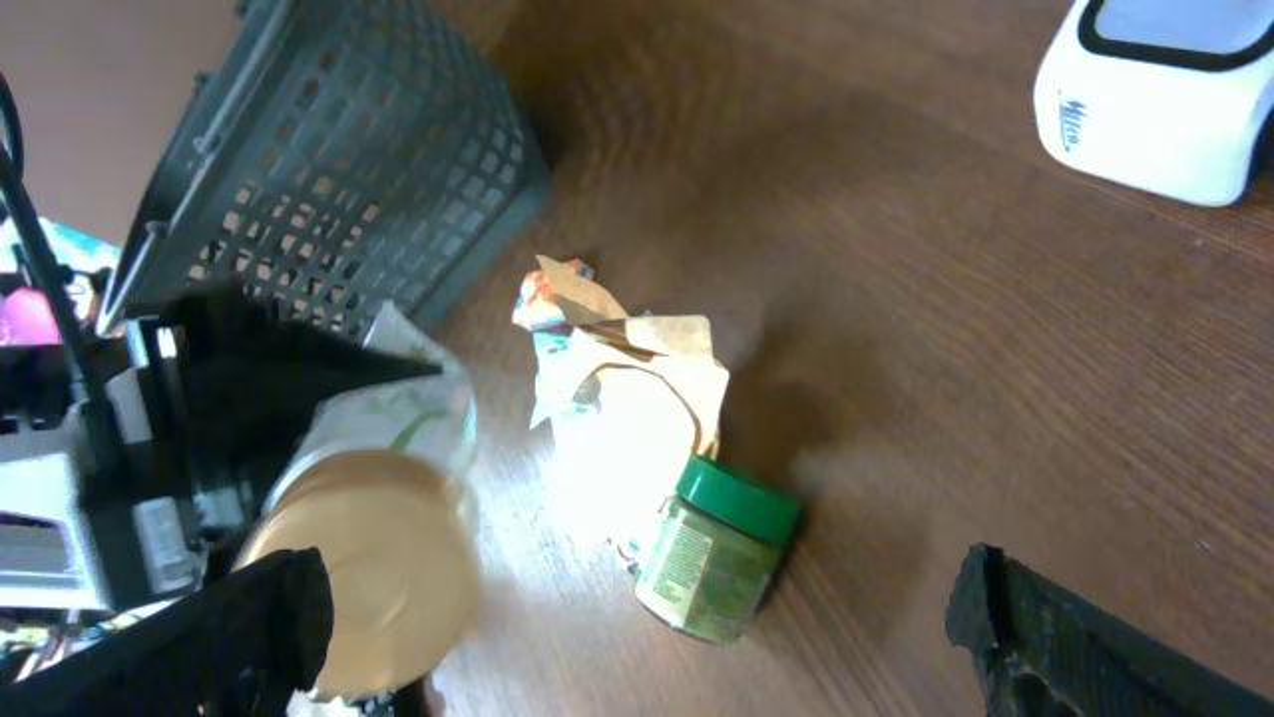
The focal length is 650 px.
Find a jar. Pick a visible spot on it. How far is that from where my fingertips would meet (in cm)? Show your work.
Where the fingertips would meet: pixel (630, 594), depth ≈ 9.5 cm
Jar: pixel (731, 518), depth ≈ 32.9 cm
Forward = object depth - fingertip depth = 32.9 - 9.5 = 23.4 cm
Right of the fingertips ≈ 5.1 cm
Down from the fingertips ≈ 4.8 cm
Total distance = √(forward² + right² + down²) = √(23.4² + 5.1² + 4.8²) = 24.4 cm
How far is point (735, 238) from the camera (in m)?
0.478
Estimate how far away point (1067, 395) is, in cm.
29.9
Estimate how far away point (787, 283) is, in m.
0.431
